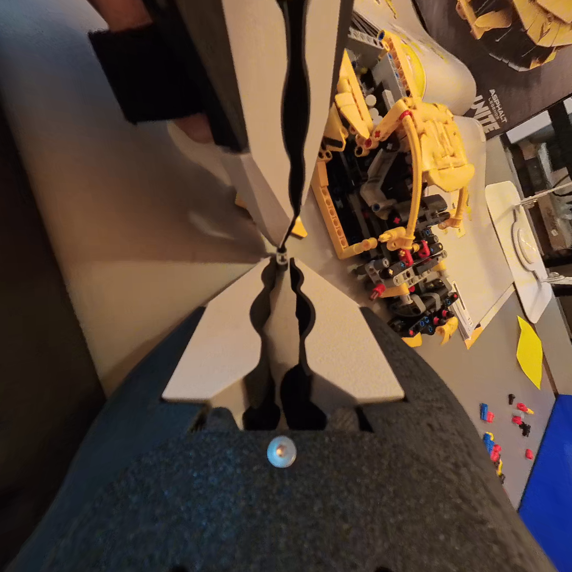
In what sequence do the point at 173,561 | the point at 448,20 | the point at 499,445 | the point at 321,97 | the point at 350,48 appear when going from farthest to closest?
the point at 448,20, the point at 499,445, the point at 350,48, the point at 321,97, the point at 173,561

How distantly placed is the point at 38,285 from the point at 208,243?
7.1 cm

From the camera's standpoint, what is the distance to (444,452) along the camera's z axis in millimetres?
53

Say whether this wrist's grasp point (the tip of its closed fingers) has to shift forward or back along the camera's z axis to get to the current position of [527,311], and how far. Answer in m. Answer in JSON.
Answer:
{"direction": "forward", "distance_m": 0.211}

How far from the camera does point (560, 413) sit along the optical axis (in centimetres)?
34.1

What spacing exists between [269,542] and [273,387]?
102 millimetres

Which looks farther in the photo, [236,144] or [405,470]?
[236,144]

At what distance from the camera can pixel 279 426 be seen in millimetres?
138

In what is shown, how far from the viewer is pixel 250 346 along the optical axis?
78 mm

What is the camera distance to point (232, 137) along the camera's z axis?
77 millimetres

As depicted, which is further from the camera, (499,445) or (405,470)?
(499,445)

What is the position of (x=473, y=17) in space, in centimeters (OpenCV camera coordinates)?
(25.1, -35.8, 32.0)

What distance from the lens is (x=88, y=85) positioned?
0.388 feet

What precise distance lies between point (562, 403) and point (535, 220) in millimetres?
3569

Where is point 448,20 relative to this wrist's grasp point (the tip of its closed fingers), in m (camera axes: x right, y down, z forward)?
(0.229, -0.358, 0.185)

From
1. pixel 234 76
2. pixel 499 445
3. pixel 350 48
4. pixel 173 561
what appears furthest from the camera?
pixel 499 445

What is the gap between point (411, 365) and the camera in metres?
0.072

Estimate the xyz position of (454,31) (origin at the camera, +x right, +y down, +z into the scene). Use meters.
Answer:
(0.237, -0.358, 0.338)

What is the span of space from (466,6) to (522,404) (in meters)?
0.521

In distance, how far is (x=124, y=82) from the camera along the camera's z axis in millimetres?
77

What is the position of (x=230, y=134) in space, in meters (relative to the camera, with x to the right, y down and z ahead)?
(-0.018, -0.048, 0.077)

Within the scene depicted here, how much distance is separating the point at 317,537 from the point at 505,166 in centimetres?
62.9

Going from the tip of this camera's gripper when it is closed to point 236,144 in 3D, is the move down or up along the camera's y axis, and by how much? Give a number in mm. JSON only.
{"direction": "up", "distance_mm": 31}

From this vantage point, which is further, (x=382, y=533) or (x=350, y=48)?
(x=350, y=48)

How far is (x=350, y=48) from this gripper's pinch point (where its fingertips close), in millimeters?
172

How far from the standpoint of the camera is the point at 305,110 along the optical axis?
0.100m
